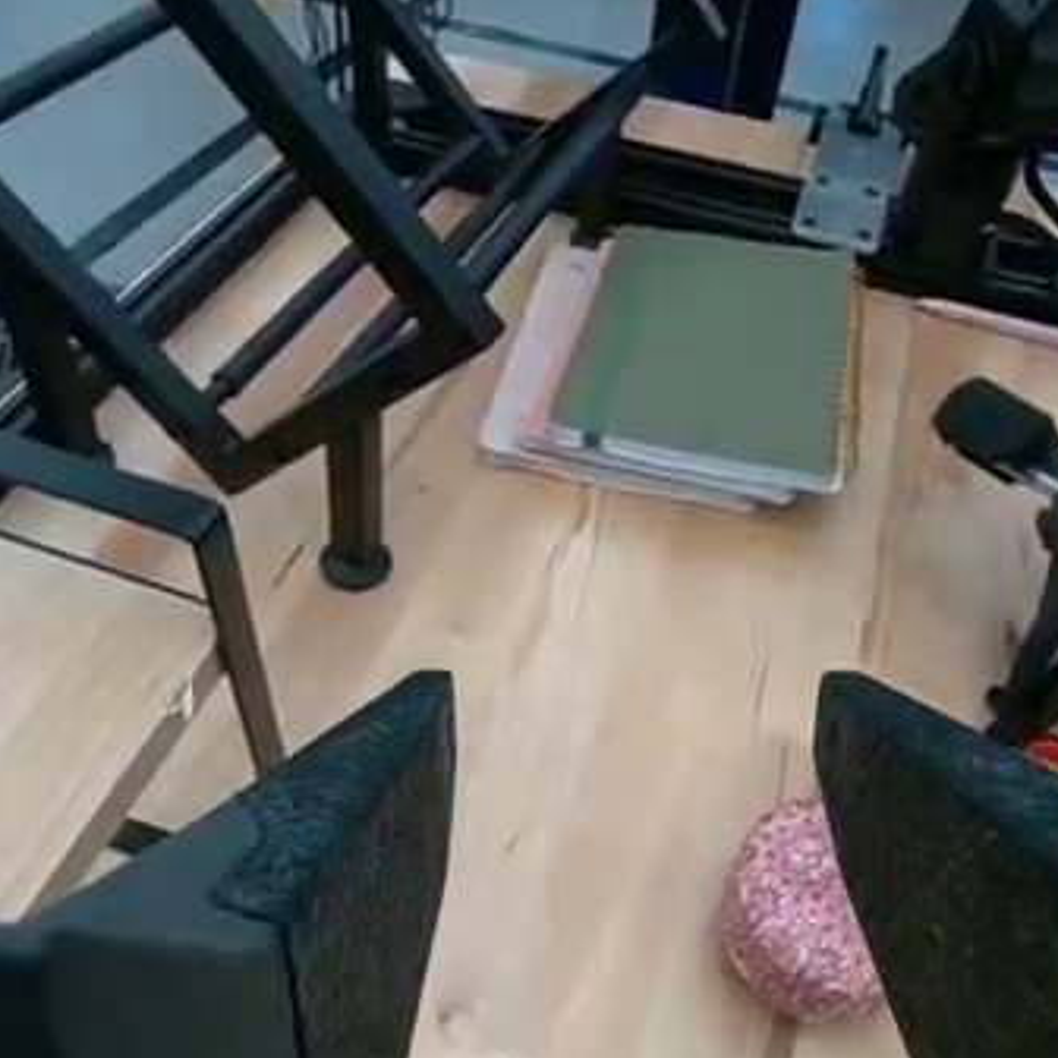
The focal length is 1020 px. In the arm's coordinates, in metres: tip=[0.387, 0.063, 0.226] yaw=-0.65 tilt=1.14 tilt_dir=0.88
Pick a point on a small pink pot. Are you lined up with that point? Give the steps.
Small pink pot: pixel (801, 908)
Where the gripper would land if lowered straight down: below the picture
Offset right in the picture ≈ 0.077 m
Offset up in the picture ≈ 0.070 m
Picture right, in the arm's axes = (cos(yaw), sin(yaw)) = (cos(-0.65), sin(-0.65)) = (0.796, -0.605)
Picture up, in the arm's axes = (-sin(yaw), cos(yaw)) = (0.605, 0.796)
Move = offset right · picture right + offset up · picture up = 0.077 · (0.796, -0.605) + 0.070 · (0.605, 0.796) = (0.104, 0.009) m
New position = tip + move = (0.387, 0.063) + (0.104, 0.009) = (0.491, 0.072) m
Distance to move = √(0.104² + 0.009²) = 0.104 m
Lined up (within 0.02 m)? 0.104 ≥ 0.02, so no
